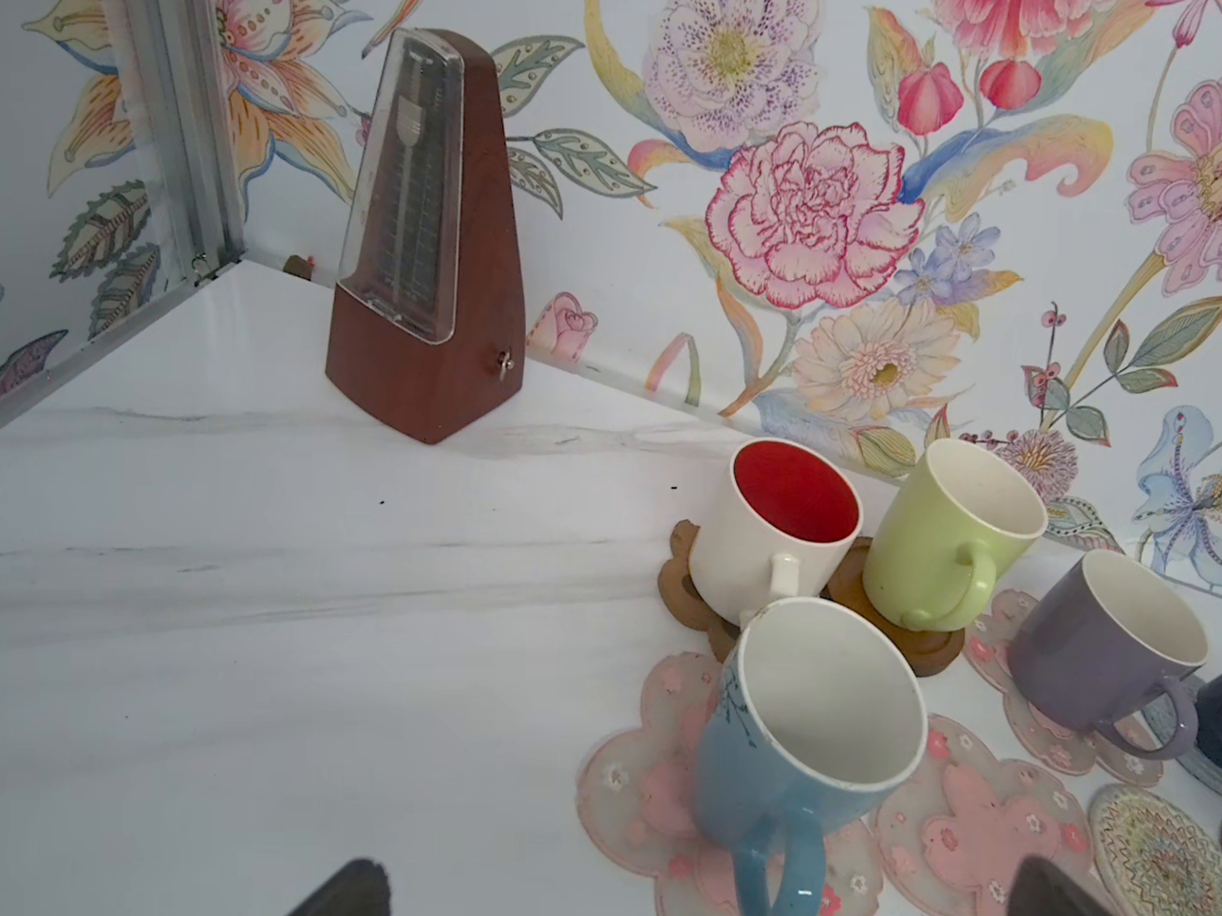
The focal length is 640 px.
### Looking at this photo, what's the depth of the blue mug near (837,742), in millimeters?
Around 291 millimeters.

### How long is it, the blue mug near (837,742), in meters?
Estimated 0.111 meters.

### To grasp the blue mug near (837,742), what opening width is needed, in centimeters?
6.4 centimeters or so.

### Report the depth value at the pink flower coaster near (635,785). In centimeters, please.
31.2 centimeters or so.

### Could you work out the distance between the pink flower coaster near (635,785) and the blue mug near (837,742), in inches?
Estimated: 3.9 inches.

